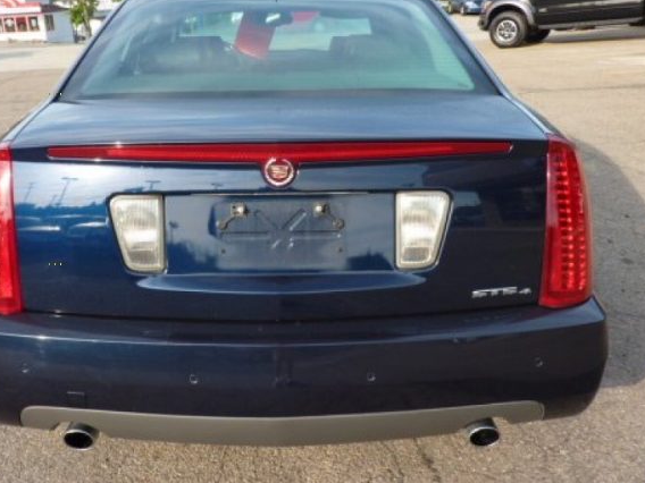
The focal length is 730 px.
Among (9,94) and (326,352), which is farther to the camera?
(9,94)

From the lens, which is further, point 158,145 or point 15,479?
point 15,479

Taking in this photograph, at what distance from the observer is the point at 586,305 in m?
2.16

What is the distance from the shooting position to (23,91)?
1322 centimetres

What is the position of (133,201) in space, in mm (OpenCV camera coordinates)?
(-500, -106, 1907)

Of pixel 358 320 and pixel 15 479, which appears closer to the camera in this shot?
pixel 358 320

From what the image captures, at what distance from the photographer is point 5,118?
9787mm

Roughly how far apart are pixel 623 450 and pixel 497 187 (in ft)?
4.14

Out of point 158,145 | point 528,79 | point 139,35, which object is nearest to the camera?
point 158,145

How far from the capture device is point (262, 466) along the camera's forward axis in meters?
2.57

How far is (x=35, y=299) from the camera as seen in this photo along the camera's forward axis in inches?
78.5

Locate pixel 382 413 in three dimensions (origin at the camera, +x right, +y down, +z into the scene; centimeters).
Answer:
(16, 47, 204)

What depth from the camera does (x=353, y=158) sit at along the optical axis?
1.92 metres

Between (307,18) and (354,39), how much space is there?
23 centimetres

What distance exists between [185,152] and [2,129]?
7.71m

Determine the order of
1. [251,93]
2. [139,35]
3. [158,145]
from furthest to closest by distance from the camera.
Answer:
[139,35] > [251,93] > [158,145]

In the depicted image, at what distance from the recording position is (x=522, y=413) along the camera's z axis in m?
2.15

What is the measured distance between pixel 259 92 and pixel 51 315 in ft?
3.16

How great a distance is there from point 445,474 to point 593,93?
29.0 ft

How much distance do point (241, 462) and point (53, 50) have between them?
31.2 metres

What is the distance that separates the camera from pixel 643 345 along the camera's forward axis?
3.40m

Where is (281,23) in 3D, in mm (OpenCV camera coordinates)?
(-164, -866, 2855)

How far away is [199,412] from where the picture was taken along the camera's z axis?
199 cm
